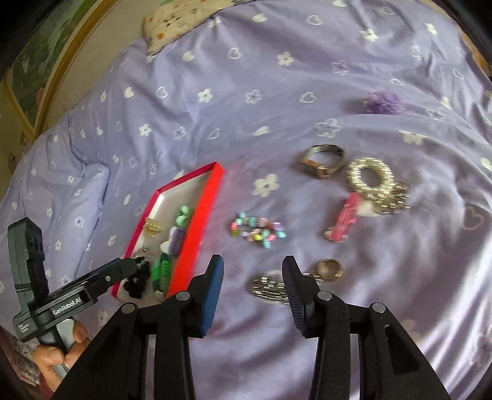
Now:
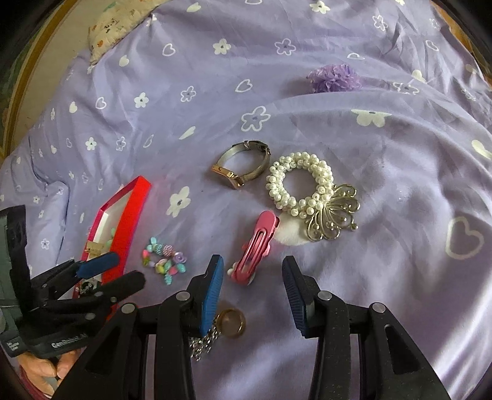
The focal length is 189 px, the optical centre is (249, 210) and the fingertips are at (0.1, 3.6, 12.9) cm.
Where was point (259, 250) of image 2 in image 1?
[349, 219]
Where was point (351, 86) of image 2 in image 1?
[398, 111]
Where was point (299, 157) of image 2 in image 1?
[368, 160]
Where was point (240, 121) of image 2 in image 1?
[315, 127]
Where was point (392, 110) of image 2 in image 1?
[426, 133]
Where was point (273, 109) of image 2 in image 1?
[342, 122]
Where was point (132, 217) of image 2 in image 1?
[209, 197]
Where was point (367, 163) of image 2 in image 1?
[411, 169]
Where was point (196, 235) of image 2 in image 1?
[292, 210]
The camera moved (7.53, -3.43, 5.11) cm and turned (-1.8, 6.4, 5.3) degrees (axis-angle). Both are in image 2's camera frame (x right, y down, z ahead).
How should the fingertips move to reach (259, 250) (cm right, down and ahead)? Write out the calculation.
Same point in image 1: (349, 219)
Lens distortion: too large to triangulate
Estimated depth ~ 13.3 cm
Right of the camera = (x - centre x) * depth / focal length = (259 - 249) * 13.3 / 189 = 0.7 cm
Down from the camera = (y - centre y) * depth / focal length = (250 - 210) * 13.3 / 189 = 2.8 cm
Offset = (right, down, depth) - fingertips = (0.7, 2.8, 13.3) - (0.1, 3.6, 12.9) = (0.6, -0.8, 0.4) cm
Between the fingers? maybe
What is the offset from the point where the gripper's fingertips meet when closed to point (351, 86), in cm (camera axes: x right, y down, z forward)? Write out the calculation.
Same point in image 1: (398, 111)
Lens distortion: too large to triangulate
Estimated depth ~ 17.5 cm
Right of the camera ~ 13.0 cm
Down from the camera ~ -15.7 cm
Offset = (right, down, depth) - fingertips = (13.0, -15.7, 17.5) - (0.1, 3.6, 12.9) = (12.9, -19.3, 4.6) cm
Between the fingers? no
